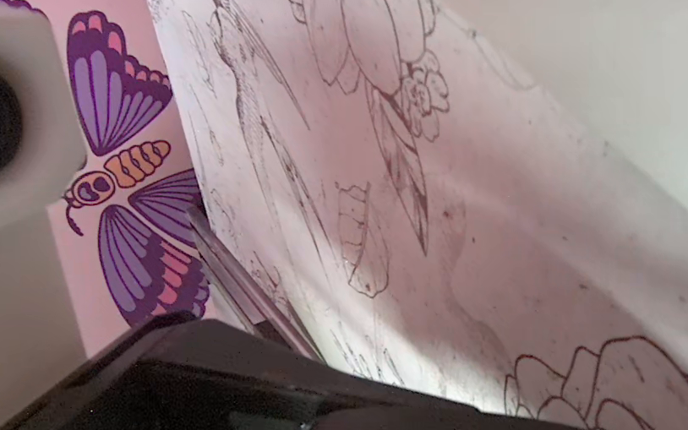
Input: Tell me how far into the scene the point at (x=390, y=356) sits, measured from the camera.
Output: 22.9 centimetres
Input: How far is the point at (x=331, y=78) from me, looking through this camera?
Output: 20.9 centimetres
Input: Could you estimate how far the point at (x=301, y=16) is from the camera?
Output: 21.9 centimetres
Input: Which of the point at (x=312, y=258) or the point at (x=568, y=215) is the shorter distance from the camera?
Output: the point at (x=568, y=215)
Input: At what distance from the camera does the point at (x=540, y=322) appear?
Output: 13.0 centimetres
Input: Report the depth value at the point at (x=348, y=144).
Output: 21.0 centimetres
